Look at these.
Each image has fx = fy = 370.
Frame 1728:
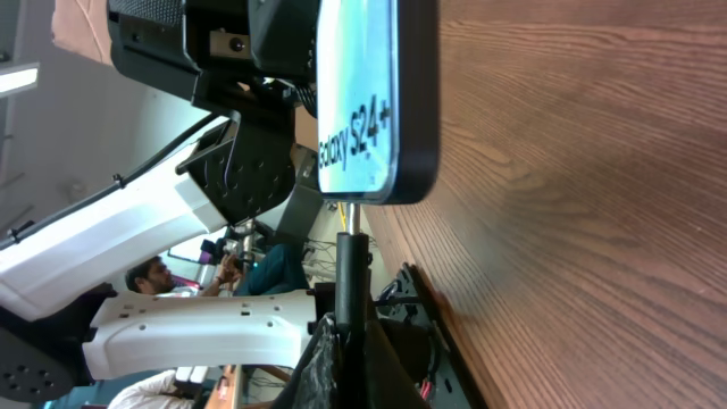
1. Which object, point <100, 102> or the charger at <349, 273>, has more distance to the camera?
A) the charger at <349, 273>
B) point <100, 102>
B
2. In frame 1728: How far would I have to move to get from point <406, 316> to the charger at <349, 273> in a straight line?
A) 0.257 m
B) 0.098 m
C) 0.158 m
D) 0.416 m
D
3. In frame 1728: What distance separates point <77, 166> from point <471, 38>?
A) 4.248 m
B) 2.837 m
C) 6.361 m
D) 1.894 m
A
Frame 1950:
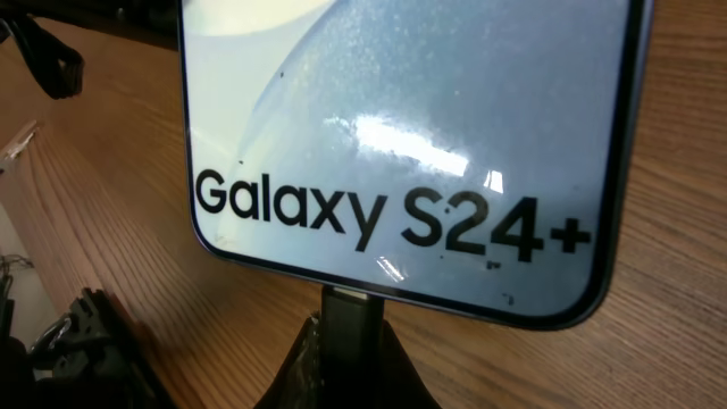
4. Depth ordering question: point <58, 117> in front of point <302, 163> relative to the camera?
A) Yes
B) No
B
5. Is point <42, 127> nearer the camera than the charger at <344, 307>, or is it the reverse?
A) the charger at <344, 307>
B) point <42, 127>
A
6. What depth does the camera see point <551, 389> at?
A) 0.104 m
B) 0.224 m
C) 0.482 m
B
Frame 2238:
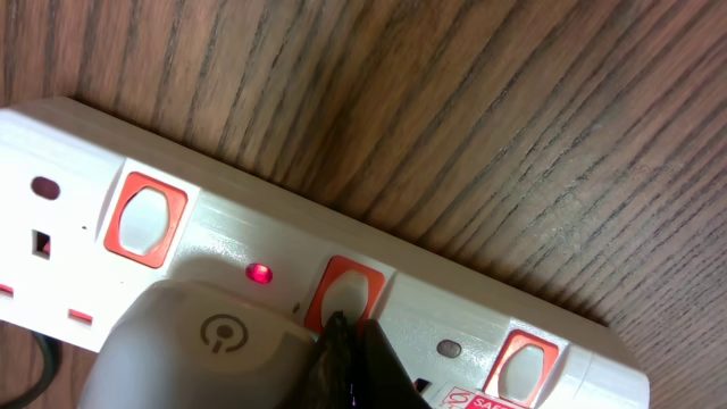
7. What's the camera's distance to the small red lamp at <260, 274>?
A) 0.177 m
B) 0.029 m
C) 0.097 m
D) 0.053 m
C
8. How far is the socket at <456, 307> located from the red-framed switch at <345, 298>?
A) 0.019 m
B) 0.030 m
B
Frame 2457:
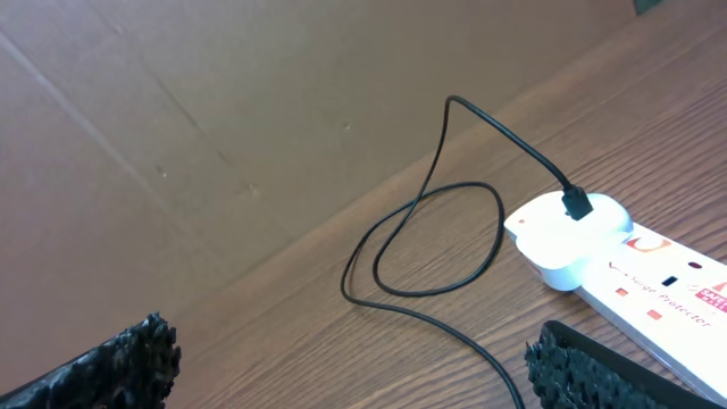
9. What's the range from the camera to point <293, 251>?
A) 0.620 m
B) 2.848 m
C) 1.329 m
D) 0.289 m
A
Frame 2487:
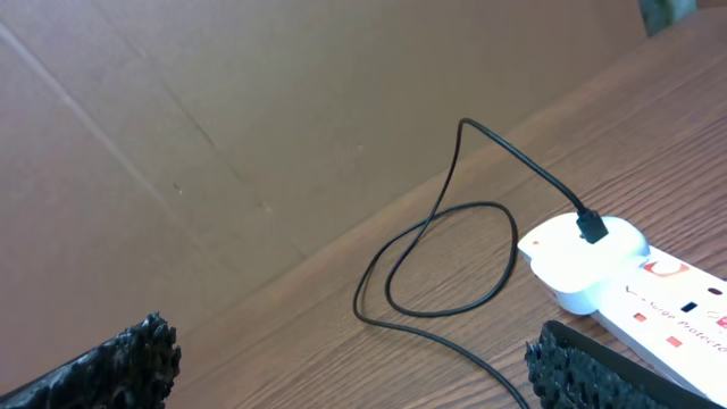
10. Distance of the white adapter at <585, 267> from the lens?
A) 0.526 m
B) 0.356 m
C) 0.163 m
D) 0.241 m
D
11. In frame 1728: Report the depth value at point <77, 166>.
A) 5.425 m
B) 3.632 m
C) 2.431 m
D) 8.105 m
B
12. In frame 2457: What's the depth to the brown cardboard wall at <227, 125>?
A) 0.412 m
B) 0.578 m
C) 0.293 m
B
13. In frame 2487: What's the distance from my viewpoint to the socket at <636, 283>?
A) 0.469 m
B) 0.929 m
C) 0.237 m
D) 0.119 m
C
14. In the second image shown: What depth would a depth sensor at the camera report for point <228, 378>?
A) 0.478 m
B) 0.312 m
B
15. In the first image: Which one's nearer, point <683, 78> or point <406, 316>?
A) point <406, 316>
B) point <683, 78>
B
